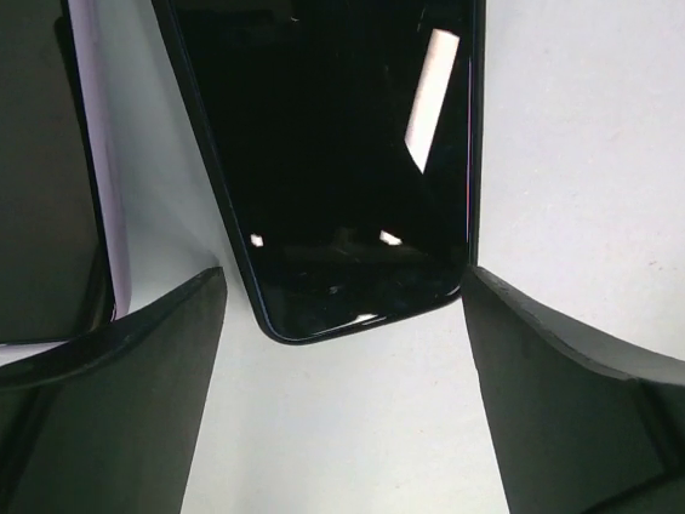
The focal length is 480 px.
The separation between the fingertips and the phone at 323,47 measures 7.1 centimetres.
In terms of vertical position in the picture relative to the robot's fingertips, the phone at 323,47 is further up.
